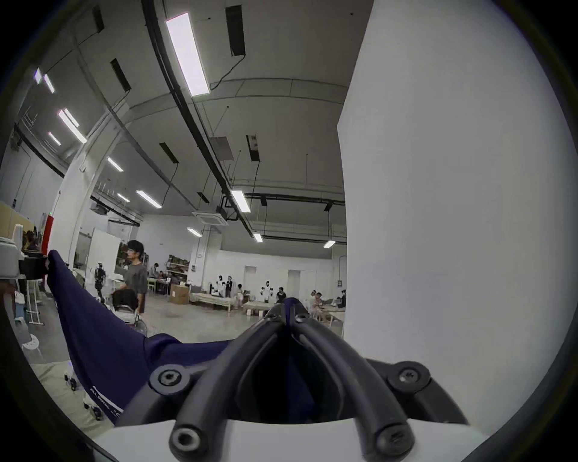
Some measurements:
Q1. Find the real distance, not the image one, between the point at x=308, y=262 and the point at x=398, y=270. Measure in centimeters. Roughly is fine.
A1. 853 cm.

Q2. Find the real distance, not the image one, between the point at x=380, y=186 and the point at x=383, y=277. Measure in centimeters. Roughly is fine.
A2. 44 cm.

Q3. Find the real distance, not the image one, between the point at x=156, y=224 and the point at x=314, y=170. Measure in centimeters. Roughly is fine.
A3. 1011 cm.

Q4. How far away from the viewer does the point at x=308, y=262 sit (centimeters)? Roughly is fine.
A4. 896 cm.

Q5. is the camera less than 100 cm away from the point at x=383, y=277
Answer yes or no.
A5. Yes.

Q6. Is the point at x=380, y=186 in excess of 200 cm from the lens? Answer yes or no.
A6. No.

